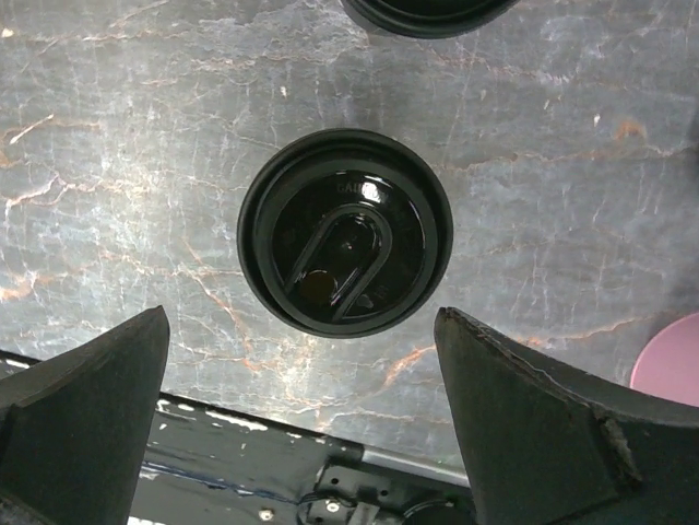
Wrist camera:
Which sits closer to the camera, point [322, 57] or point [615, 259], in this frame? point [322, 57]
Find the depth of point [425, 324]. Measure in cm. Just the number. 33.5
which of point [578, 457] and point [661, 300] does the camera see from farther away point [661, 300]
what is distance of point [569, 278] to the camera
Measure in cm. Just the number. 33.4
